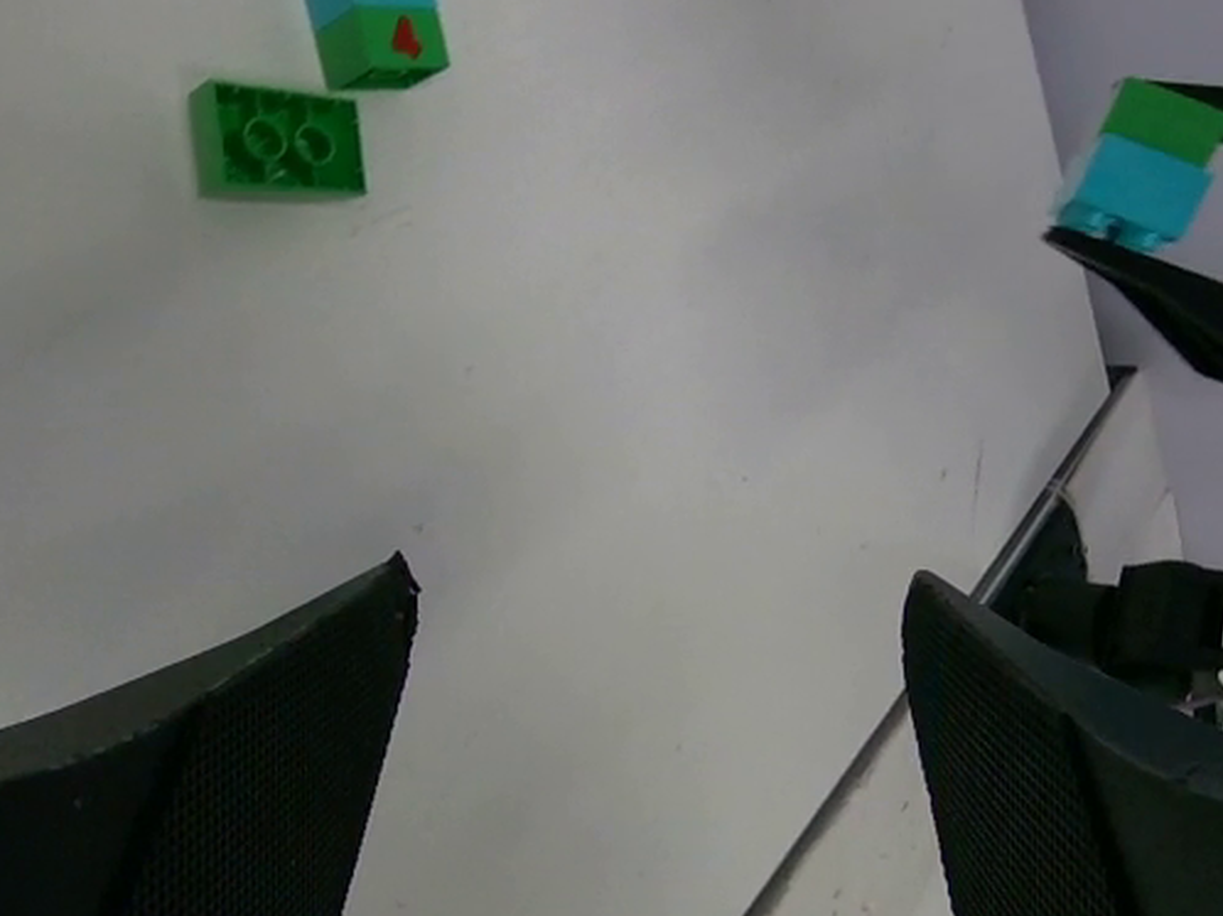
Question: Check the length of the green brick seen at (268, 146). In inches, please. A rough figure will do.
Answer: 2 inches

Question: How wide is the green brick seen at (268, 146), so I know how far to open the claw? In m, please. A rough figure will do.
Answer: 0.03 meters

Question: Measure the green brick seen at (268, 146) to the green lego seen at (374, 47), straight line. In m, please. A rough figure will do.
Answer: 0.05 meters

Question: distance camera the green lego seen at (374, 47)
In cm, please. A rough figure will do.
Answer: 31 centimeters

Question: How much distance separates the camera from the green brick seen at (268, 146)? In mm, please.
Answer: 304 millimeters

